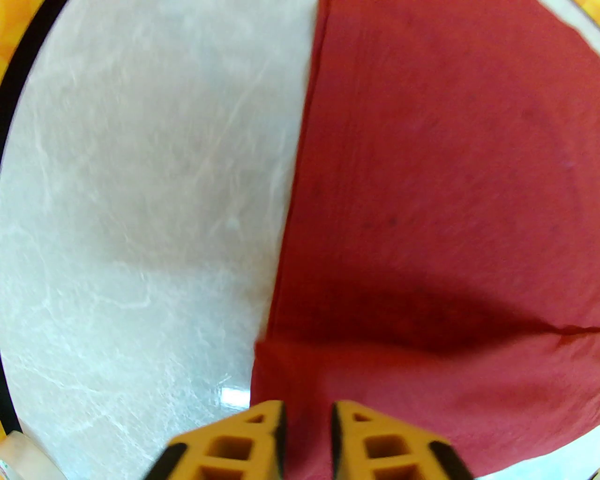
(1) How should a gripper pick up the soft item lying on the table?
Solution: Pinch it gently at an edge or fold and lift slowly.
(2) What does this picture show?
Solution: A red cloth with a fold in it lies on a round, pale marbled surface with a dark rim, with yellow gripper fingers at the bottom of the view.
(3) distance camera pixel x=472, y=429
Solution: 15.2 cm
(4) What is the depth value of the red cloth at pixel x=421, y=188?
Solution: 13.7 cm
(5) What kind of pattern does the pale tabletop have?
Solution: It has a marble-like pattern with thin white veins.
